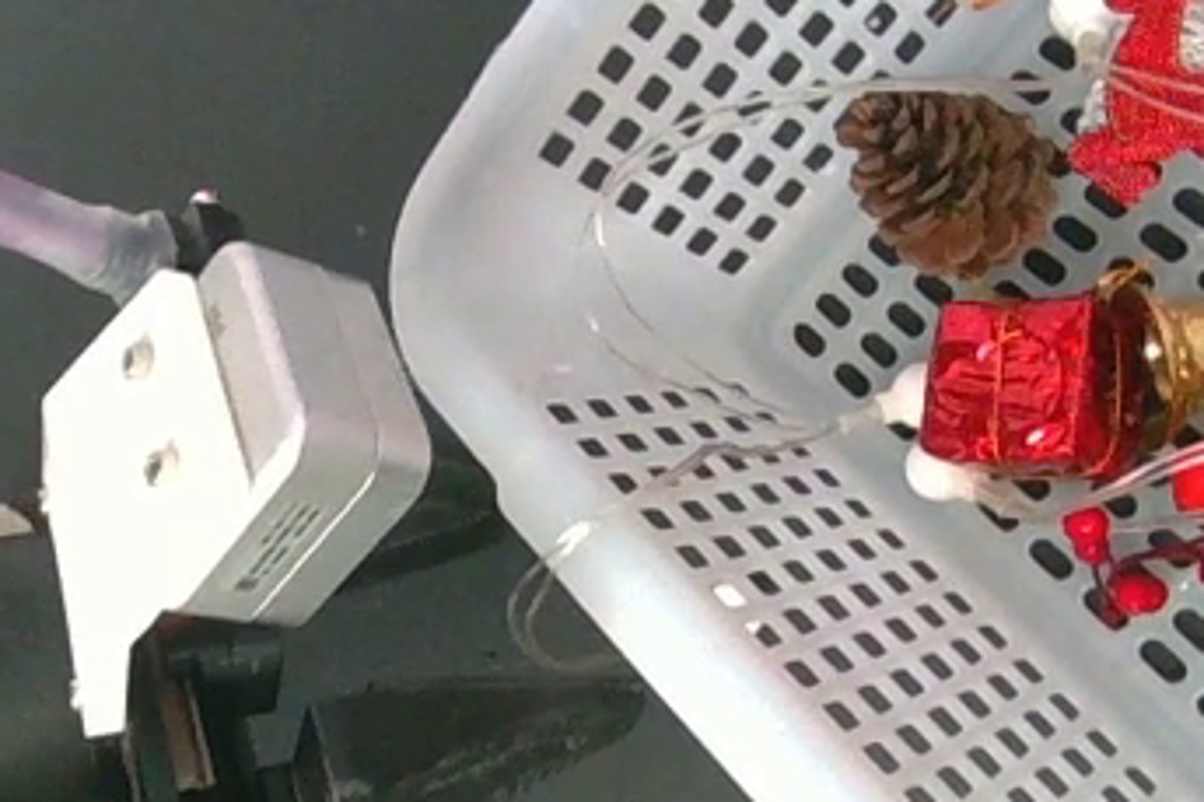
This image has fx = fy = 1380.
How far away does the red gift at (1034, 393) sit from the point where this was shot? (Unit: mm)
It's roughly 277 millimeters from the lens.
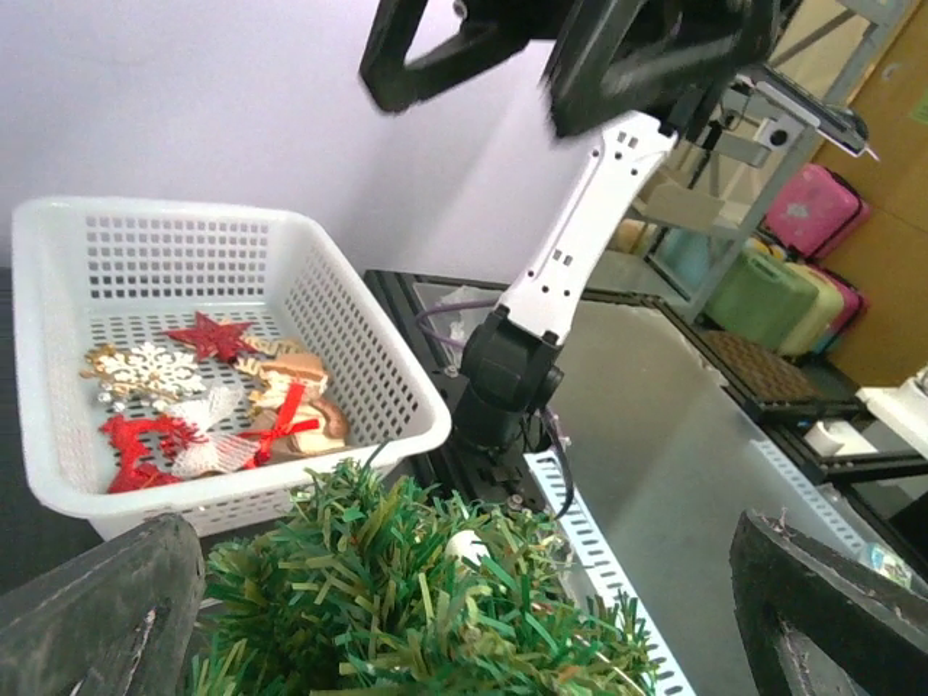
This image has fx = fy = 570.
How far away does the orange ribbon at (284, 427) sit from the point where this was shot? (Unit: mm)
It's roughly 465 millimeters from the lens.
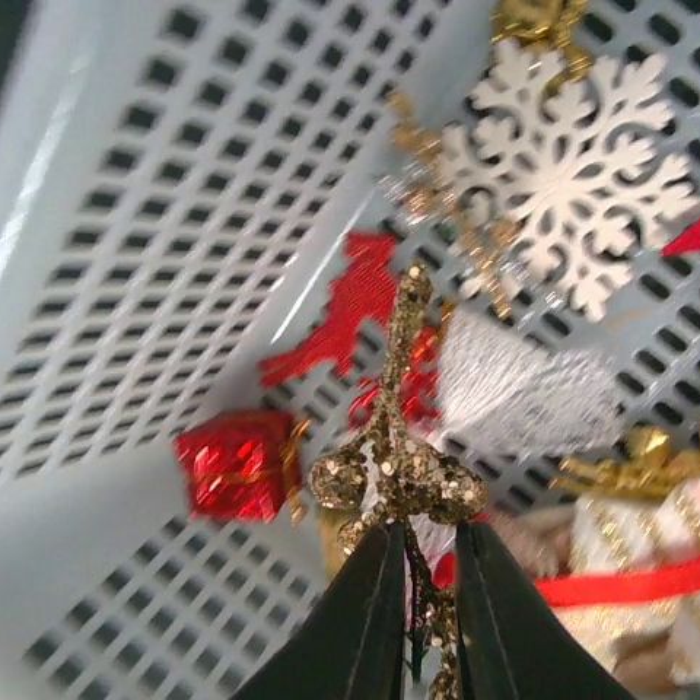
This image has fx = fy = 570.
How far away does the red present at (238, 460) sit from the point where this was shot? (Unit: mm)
It's roughly 196 millimeters from the lens.
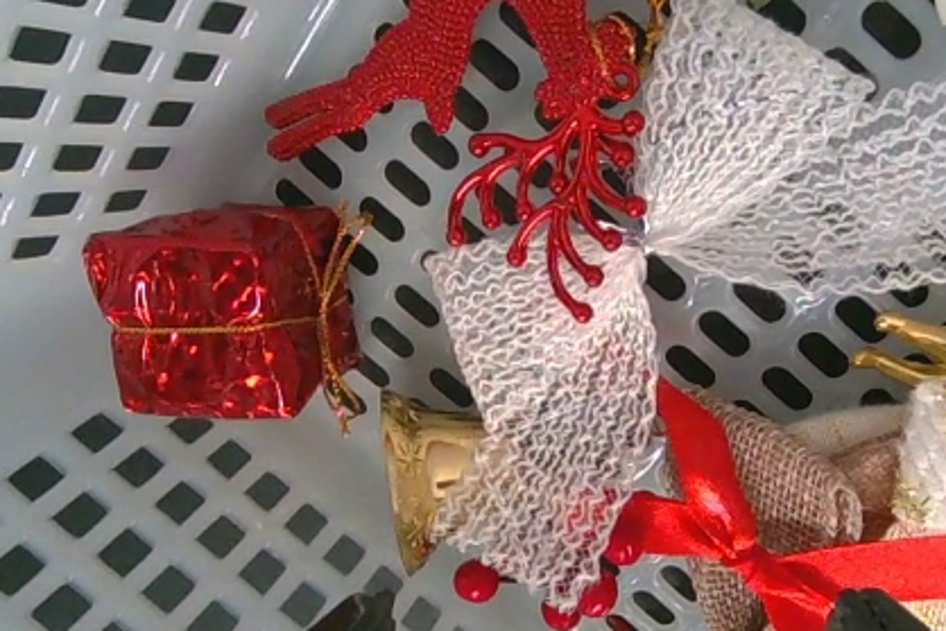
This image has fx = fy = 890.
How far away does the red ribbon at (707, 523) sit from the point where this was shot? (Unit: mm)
It's roughly 148 millimeters from the lens.
